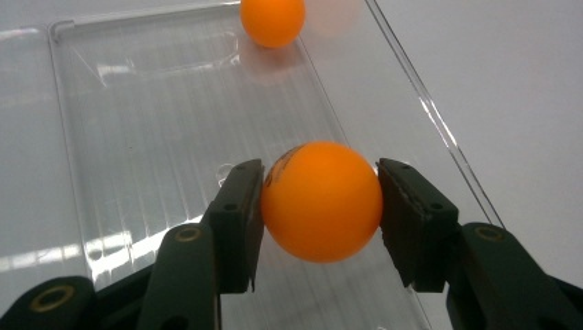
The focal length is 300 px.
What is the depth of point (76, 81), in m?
0.173
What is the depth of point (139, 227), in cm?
15.3
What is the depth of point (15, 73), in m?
0.169
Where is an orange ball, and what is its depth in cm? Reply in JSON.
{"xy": [321, 194], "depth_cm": 8.2}
